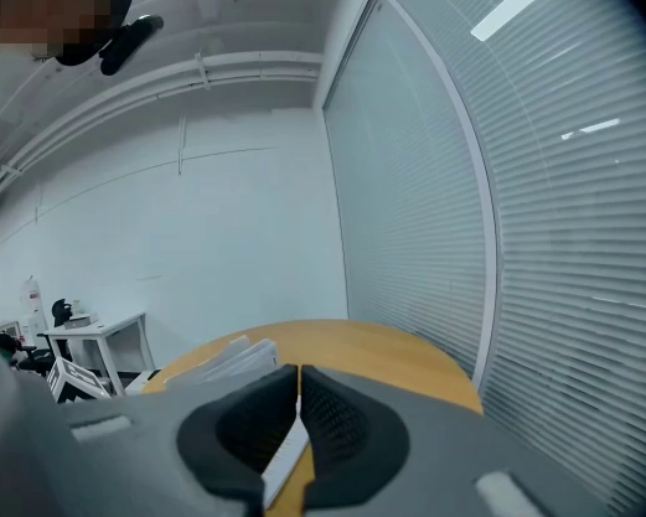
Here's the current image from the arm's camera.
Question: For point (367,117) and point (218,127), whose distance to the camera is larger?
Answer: Point (218,127)

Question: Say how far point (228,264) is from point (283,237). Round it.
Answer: 56 centimetres

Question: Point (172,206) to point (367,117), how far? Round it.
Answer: 179 centimetres

